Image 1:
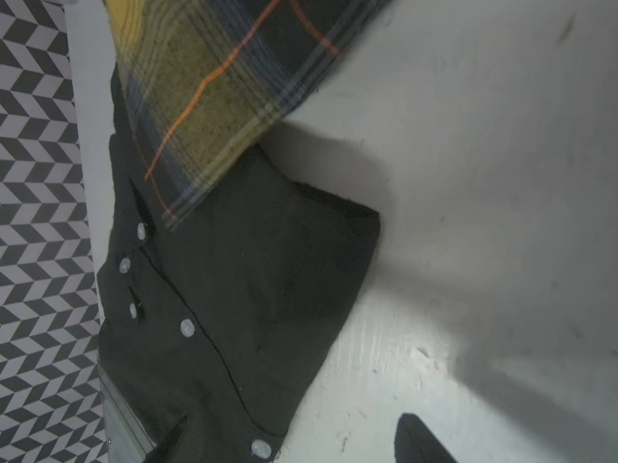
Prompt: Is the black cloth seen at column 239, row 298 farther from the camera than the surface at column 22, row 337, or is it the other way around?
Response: the surface at column 22, row 337

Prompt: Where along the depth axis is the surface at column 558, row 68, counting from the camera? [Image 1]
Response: 8.5 cm

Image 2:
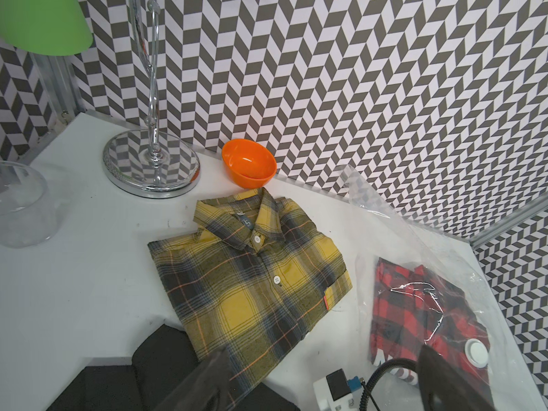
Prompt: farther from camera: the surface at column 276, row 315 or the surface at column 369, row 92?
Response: the surface at column 369, row 92

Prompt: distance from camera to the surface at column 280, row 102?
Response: 46.3 cm

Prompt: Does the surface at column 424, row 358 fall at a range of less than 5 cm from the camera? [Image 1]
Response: no

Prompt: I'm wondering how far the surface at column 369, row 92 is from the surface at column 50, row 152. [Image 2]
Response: 55.9 cm

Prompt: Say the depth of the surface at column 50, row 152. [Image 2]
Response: 42.7 cm

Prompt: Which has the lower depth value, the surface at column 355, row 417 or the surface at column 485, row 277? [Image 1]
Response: the surface at column 485, row 277

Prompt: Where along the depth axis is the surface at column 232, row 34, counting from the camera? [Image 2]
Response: 38.6 cm

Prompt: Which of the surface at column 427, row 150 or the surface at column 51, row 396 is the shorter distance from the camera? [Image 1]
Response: the surface at column 427, row 150

